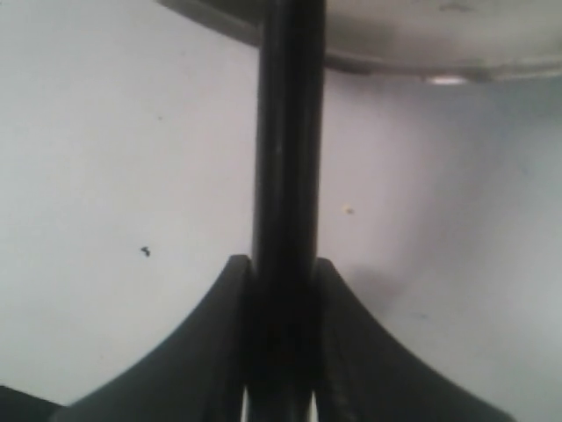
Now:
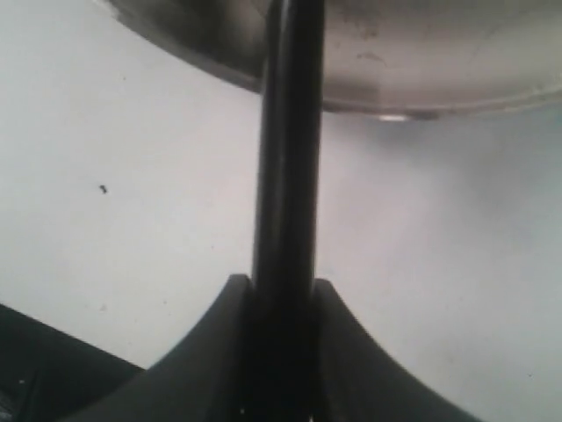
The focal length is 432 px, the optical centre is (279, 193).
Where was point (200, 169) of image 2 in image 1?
hidden
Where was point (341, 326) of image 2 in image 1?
on the gripper
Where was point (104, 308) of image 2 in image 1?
hidden
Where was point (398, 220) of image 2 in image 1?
[504, 266]
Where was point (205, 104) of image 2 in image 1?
hidden
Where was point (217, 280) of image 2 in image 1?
hidden
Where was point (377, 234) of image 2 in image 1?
[479, 285]
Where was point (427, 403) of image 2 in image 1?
on the gripper
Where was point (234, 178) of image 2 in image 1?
hidden
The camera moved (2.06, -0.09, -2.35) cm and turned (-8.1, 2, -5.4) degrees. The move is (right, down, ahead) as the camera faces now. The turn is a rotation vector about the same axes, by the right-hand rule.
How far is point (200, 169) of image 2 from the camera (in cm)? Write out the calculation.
In image 1: hidden, so can't triangulate
Depth ≈ 16.9 cm
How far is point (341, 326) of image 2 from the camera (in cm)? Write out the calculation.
In image 1: it moves with the camera, so can't triangulate
Depth ≈ 8.1 cm
